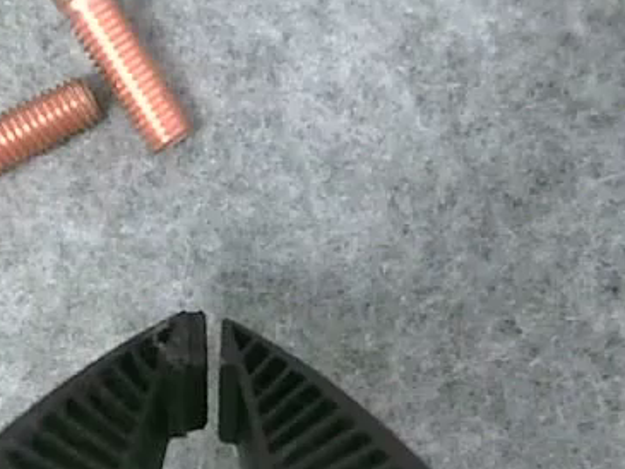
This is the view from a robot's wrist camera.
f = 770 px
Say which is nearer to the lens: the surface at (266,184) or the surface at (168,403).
The surface at (168,403)
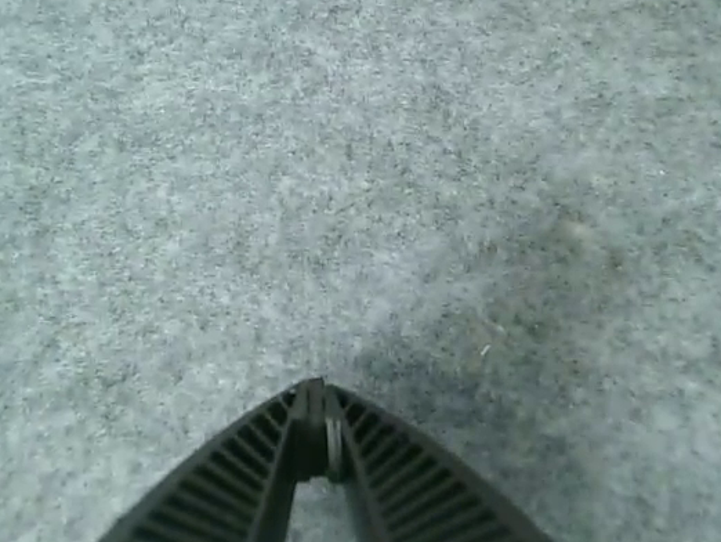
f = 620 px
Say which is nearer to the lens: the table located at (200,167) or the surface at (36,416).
The surface at (36,416)
